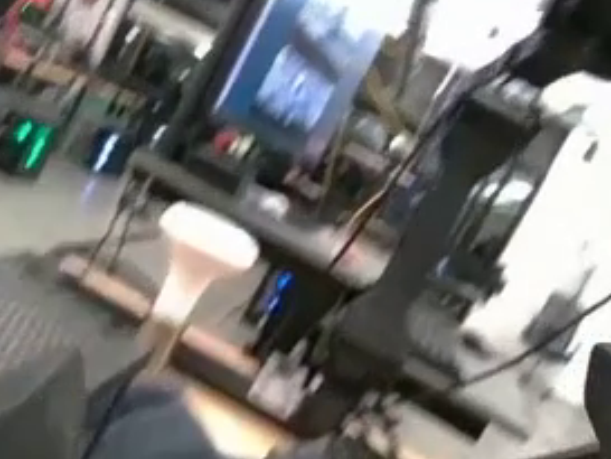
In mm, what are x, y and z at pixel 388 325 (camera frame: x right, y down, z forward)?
(87, 103, 777)

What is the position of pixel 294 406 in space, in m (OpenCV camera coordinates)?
(-0.014, 0.201, 0.820)

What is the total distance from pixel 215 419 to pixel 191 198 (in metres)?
0.590

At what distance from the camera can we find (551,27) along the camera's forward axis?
0.521m

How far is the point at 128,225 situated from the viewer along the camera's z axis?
1424 millimetres

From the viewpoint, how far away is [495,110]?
0.757 m

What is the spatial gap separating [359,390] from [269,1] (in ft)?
2.311

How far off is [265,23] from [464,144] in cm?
58.4

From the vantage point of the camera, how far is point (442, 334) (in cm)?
141.7

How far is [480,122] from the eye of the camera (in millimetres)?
758

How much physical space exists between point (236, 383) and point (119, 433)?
32.5cm

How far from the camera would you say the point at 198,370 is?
0.794 meters

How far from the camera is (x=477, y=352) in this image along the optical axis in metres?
1.653

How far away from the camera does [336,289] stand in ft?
3.864

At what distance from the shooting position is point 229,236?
0.694m

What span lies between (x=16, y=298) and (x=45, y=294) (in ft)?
0.104

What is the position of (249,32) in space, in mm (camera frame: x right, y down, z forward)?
(-96, -329, 1218)
